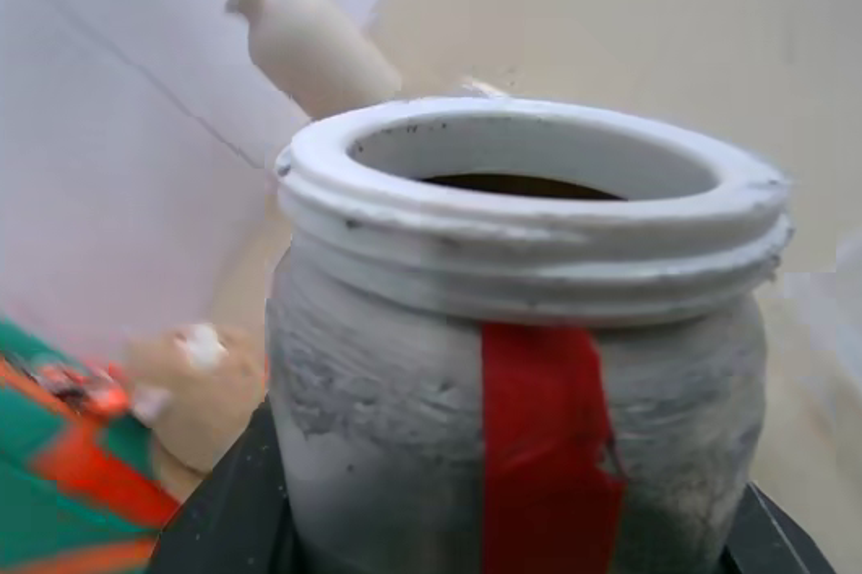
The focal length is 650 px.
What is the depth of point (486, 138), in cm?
6.8
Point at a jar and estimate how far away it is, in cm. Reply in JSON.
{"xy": [385, 430], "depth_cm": 5.4}
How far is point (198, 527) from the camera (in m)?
0.063
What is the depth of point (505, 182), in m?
0.070
